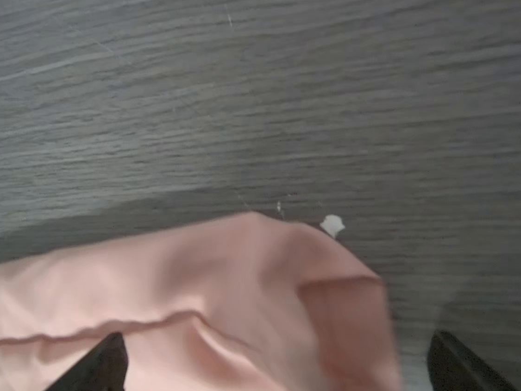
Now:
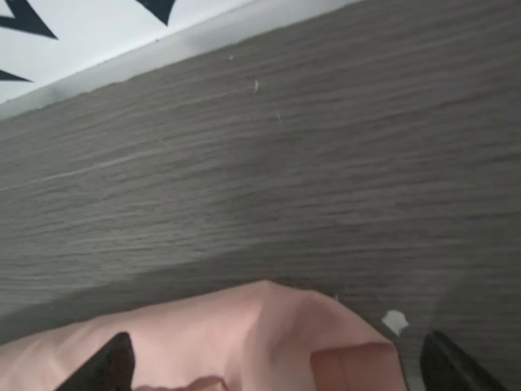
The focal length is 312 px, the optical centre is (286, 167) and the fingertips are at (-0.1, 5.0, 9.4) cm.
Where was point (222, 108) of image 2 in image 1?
[170, 9]
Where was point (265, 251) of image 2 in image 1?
[210, 160]
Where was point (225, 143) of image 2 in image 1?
[172, 48]
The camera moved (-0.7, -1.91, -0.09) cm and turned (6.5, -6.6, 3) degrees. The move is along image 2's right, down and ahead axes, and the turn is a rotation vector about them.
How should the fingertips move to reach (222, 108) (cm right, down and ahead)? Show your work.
In image 1: (170, 9)
Lens distortion: small, but non-square pixels can throw off triangulation
Depth ≈ 14.5 cm
Right of the camera ≈ -2.9 cm
Down from the camera ≈ -2.6 cm
From the fingertips = (right, down, depth) − fingertips = (-2.9, -2.6, 14.5) − (-0.1, 5.0, 9.4) = (-2.8, -7.6, 5.1) cm
Between the fingers? no
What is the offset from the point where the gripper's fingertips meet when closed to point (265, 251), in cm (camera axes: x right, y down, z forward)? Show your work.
In image 1: (210, 160)
Lens distortion: small, but non-square pixels can throw off triangulation
Depth ≈ 12.6 cm
Right of the camera ≈ -0.8 cm
Down from the camera ≈ 3.2 cm
From the fingertips = (right, down, depth) − fingertips = (-0.8, 3.2, 12.6) − (-0.1, 5.0, 9.4) = (-0.7, -1.8, 3.2) cm
Between the fingers? no
